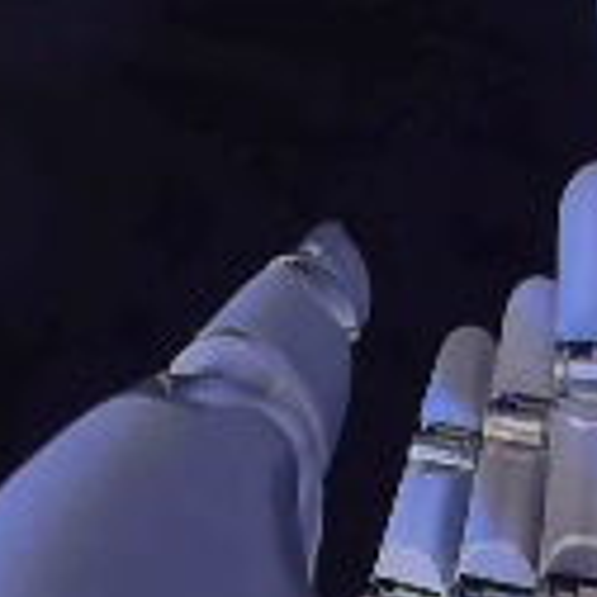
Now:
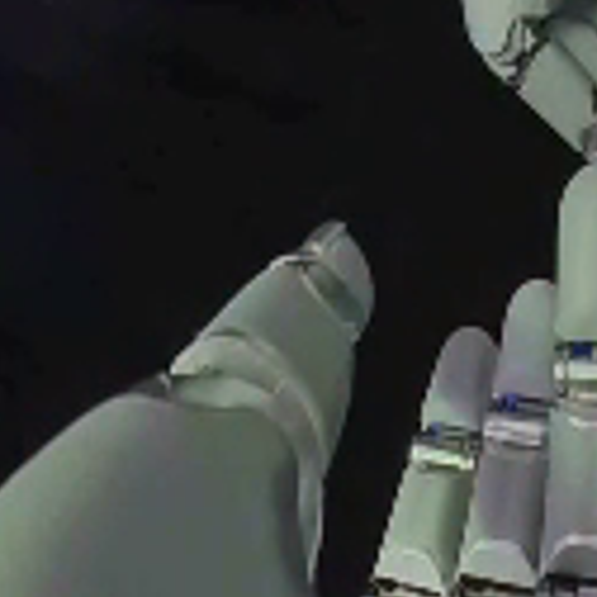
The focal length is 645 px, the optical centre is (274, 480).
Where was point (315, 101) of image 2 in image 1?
[359, 147]
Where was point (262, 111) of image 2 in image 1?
[307, 156]
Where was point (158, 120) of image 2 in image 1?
[204, 163]
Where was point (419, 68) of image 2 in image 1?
[462, 115]
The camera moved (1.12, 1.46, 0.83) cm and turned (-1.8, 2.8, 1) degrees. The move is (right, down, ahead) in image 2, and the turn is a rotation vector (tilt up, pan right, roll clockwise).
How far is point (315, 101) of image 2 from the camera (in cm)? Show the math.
Match in image 1: (359, 147)
Lens distortion: too large to triangulate
Estimated depth ≈ 66.2 cm
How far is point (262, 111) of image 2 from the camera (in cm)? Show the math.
Match in image 1: (307, 156)
Lens distortion: too large to triangulate
Estimated depth ≈ 67.0 cm
